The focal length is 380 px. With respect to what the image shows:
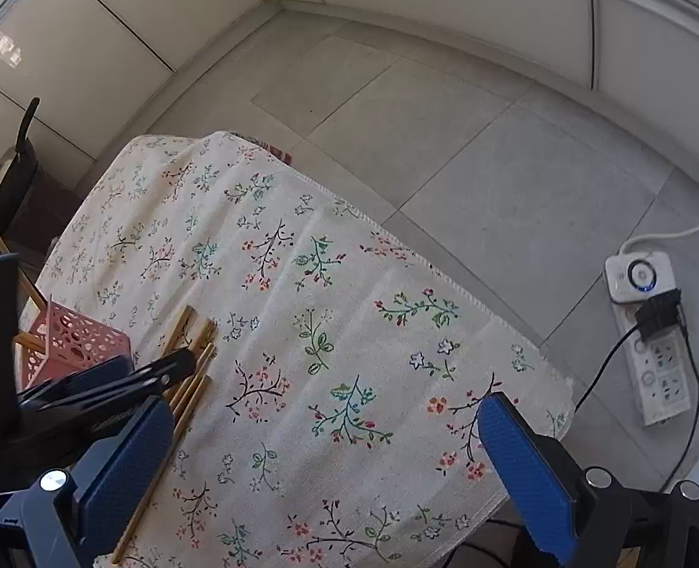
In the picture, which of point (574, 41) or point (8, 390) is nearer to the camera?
point (8, 390)

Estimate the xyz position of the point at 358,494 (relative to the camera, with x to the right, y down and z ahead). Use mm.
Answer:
(7, 127, 205)

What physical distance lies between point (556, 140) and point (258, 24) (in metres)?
1.12

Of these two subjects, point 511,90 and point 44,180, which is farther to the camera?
point 44,180

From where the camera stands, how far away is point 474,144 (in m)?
0.59

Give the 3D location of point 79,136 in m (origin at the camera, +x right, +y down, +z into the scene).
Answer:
(-0.896, -0.507, 0.968)

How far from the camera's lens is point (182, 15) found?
92.1 centimetres

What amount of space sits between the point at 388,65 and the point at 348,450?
31.57 inches

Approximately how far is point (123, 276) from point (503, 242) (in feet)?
1.64

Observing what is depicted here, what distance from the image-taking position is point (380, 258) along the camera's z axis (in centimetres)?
26.6

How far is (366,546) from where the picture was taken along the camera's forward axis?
0.19 meters

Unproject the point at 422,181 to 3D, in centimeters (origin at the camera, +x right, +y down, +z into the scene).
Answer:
(12.0, -16.8, 59.9)

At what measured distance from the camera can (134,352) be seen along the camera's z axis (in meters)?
0.34

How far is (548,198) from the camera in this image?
500 mm

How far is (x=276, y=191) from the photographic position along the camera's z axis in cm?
33.0

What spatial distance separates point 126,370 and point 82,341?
2.87 inches

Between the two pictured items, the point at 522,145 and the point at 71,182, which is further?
the point at 71,182

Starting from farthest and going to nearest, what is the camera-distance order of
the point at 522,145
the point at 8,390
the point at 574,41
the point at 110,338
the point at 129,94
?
1. the point at 129,94
2. the point at 522,145
3. the point at 574,41
4. the point at 110,338
5. the point at 8,390

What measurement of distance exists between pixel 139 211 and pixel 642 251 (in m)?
0.66

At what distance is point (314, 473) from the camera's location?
0.22 metres

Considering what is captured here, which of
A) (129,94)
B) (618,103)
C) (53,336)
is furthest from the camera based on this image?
(129,94)

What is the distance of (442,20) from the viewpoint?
22.99 inches

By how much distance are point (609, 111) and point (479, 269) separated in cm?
36.2
